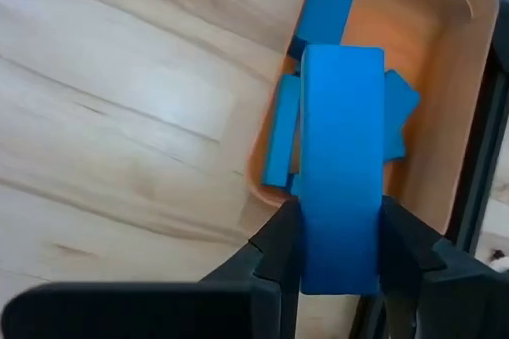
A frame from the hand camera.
<question>What would the blue block @ column 343, row 69 measure tip to tip (cm)? Round it. Digits only.</question>
<answer>7</answer>
<question>Would the blue block @ column 343, row 69 make it through a 4 cm-wide passage?</question>
<answer>yes</answer>
<question>What's the z-distance of the orange tray @ column 425, row 18 from the camera (cm)? Round it. Digits only.</question>
<answer>28</answer>
